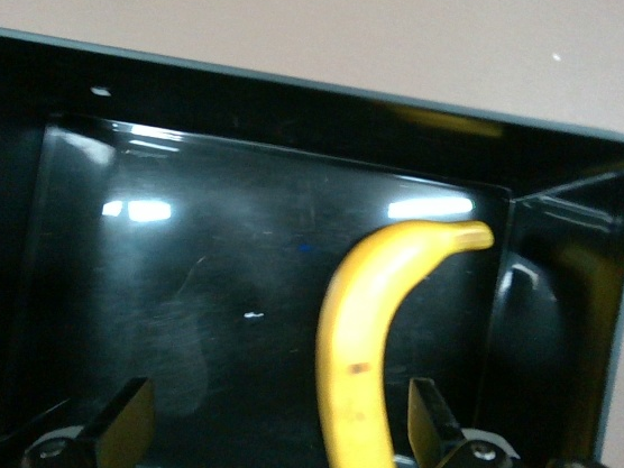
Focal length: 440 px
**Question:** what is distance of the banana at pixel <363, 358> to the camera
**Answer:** About 0.235 meters.

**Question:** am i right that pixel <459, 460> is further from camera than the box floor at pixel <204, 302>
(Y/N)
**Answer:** N.

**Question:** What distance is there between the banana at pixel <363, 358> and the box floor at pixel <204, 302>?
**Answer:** About 0.107 meters.

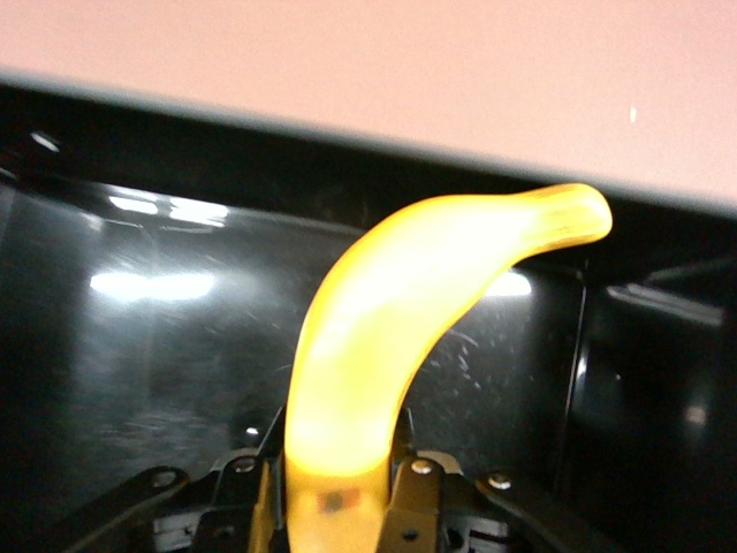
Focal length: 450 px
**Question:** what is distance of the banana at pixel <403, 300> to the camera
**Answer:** About 0.116 meters.

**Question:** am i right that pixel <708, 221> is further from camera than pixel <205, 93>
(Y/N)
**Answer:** N.

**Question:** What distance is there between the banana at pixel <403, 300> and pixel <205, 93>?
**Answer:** About 0.181 meters.

